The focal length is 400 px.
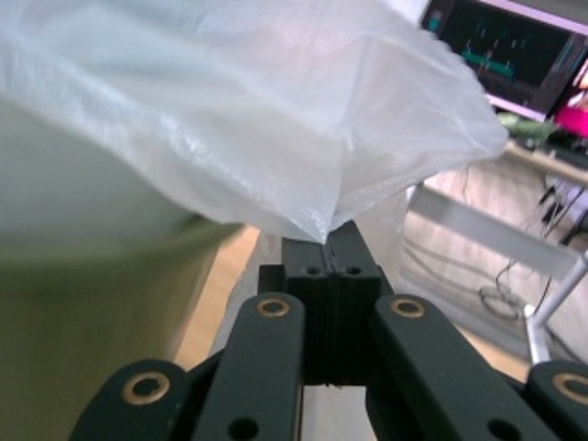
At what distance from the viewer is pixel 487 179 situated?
395.2cm

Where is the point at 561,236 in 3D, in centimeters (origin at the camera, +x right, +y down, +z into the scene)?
(198.2, 11.6, 301.7)

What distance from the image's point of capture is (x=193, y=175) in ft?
0.338

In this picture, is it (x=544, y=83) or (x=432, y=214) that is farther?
(x=432, y=214)

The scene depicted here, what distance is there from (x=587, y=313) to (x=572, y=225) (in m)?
1.164

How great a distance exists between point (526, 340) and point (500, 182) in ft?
8.577

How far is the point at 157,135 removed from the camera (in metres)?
0.097

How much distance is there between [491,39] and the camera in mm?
1537

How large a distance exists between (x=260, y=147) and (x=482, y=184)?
3.993 meters

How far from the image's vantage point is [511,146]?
1.395 metres

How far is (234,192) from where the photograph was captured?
10.4cm

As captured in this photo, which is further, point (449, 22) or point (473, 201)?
point (473, 201)

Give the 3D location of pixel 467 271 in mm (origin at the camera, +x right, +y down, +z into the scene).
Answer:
(913, 266, 2132)

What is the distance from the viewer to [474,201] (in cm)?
316.1

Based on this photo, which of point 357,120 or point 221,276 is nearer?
point 357,120

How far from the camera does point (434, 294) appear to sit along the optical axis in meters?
1.826

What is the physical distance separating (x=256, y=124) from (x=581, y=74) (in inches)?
71.44
